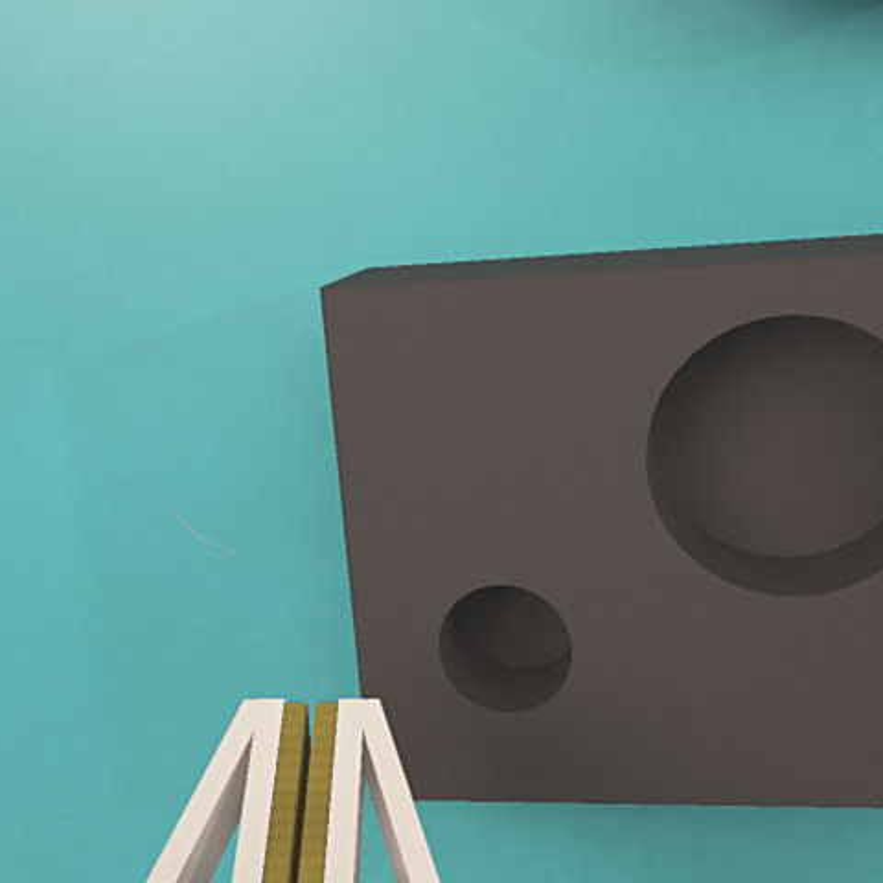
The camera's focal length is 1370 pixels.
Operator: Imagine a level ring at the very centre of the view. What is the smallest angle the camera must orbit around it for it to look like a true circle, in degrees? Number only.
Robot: 17
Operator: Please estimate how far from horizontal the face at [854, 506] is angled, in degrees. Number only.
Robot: 0
